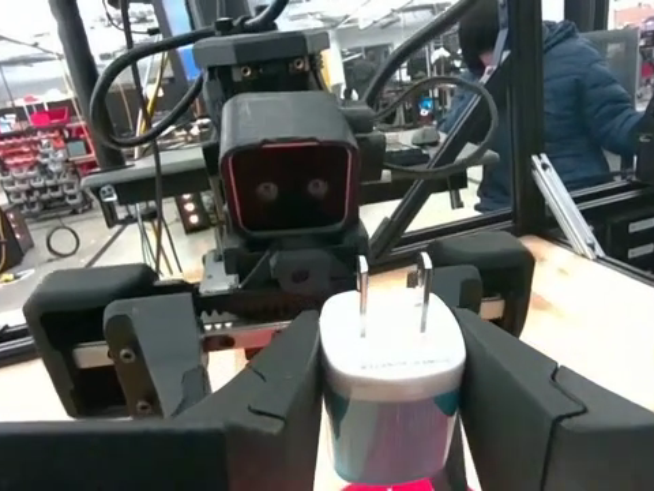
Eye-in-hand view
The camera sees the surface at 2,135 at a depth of four hundred forty centimetres.
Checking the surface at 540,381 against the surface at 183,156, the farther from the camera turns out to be the surface at 183,156.
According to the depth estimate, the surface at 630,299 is forty centimetres from the camera.
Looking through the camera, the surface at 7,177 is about four hundred forty-seven centimetres away.
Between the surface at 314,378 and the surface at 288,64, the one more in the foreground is the surface at 314,378.
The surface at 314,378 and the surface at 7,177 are five hundred forty-three centimetres apart.
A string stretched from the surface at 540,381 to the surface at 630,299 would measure forty-two centimetres.
